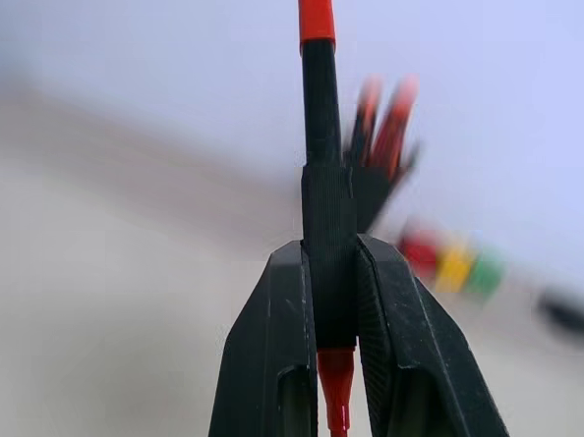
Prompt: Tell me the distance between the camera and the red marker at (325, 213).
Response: Approximately 93 mm.

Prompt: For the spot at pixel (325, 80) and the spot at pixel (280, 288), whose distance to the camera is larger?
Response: It's the spot at pixel (325, 80).

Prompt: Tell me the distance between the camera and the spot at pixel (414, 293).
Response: The depth is 70 mm.

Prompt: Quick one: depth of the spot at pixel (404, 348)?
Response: Looks like 60 mm.

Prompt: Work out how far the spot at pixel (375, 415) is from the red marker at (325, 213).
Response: That's roughly 45 mm.

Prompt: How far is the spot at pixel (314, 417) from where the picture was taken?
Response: 64 mm or so.

